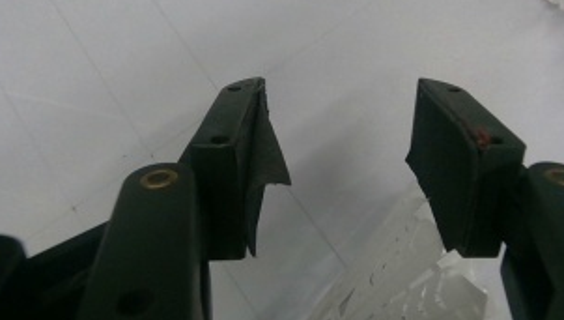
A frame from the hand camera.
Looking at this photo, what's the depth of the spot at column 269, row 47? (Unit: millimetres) about 143 millimetres
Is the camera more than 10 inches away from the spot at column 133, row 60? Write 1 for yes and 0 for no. 0
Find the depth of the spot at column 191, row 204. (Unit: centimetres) about 7.4 centimetres
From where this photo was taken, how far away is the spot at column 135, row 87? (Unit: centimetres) about 14.5 centimetres
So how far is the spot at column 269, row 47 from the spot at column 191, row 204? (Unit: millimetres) about 84 millimetres
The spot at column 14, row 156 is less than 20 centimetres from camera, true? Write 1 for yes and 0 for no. 1
